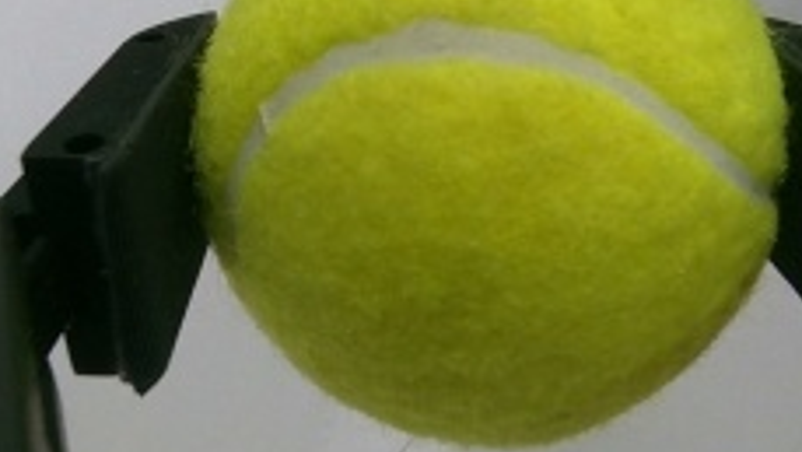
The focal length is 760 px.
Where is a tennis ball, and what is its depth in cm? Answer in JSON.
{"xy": [492, 113], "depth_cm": 5.5}
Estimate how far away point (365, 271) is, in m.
0.060
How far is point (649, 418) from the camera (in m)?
0.231
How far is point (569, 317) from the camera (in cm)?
6.0
